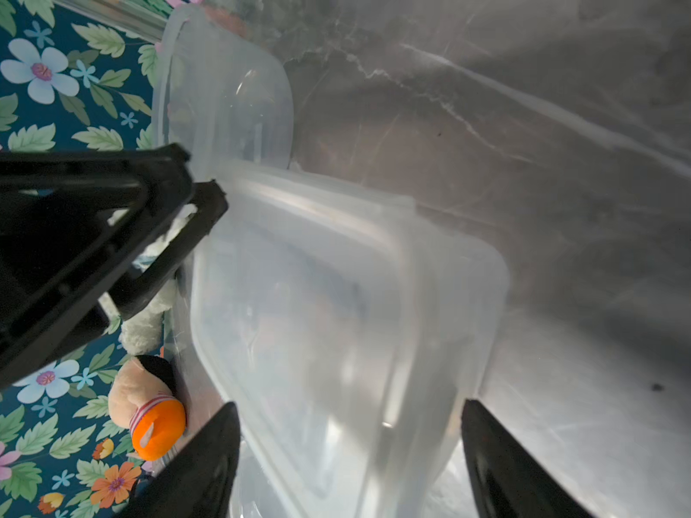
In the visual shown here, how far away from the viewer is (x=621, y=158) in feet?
0.338

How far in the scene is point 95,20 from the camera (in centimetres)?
50.4

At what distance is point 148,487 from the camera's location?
0.068 meters

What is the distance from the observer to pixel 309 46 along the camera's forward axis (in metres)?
0.229

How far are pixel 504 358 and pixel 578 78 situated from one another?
0.110 metres

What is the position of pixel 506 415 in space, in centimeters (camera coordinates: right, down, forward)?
(7.2, 6.5, 13.2)

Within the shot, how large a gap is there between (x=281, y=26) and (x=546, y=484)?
0.327m

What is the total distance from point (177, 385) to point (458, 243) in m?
0.556

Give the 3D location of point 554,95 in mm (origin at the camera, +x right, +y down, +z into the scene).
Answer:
(84, -61, 116)

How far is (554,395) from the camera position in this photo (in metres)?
0.119

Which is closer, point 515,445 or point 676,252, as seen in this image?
point 515,445

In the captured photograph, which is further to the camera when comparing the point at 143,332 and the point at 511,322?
the point at 143,332

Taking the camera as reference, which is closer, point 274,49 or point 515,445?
point 515,445

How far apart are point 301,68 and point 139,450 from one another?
21.54 inches

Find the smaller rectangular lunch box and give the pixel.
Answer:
(319, 314)

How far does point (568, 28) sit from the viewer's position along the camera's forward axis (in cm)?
11.2

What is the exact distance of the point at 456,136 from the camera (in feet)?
0.476

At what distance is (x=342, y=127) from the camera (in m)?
0.203
